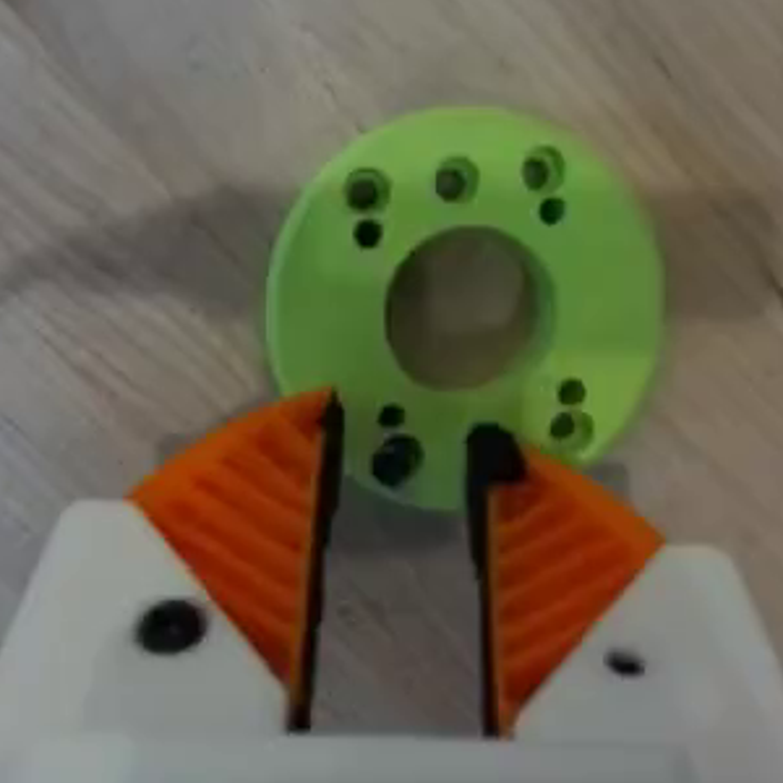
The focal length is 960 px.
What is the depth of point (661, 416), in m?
0.233
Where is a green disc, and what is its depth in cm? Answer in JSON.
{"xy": [463, 168], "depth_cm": 20.5}
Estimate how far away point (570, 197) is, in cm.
20.5
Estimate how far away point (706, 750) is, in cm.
11.9
